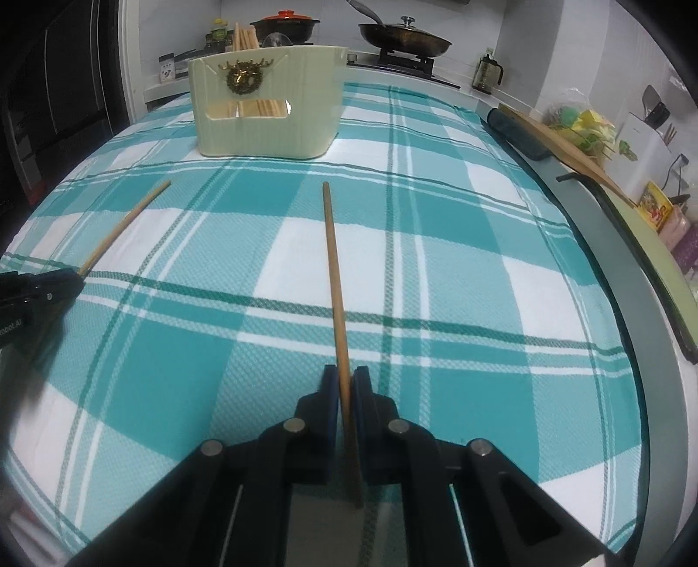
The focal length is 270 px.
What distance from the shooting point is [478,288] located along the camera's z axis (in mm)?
169

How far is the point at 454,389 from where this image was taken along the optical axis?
0.13 m

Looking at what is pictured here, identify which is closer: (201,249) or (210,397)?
(210,397)

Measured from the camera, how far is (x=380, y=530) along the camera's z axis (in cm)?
8.4

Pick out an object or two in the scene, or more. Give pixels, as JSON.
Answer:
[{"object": "wok", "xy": [403, 39]}]

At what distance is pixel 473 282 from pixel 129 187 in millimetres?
360

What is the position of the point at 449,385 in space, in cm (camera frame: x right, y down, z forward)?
(5.5, 4.4, 12.9)

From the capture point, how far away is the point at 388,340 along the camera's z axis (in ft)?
0.46

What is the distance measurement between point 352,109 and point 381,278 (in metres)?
0.38

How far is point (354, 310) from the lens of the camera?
150 mm

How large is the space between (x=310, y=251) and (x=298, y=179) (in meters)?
0.09

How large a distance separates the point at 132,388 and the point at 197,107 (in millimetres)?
274

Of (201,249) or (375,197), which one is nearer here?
(201,249)

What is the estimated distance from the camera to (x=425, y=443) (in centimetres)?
6.9

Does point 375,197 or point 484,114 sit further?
point 484,114

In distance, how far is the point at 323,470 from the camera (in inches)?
2.53

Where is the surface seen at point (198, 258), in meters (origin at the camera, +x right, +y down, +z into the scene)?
(-0.099, -0.029, 0.161)

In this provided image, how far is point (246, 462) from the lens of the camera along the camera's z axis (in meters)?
0.07
